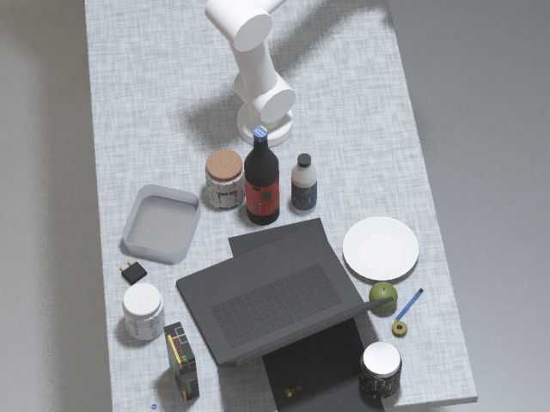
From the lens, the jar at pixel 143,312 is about 9.9 feet away.
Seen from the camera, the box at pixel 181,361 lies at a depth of 9.5 feet.
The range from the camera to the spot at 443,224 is 13.7 feet.
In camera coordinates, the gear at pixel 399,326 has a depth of 10.2 feet.
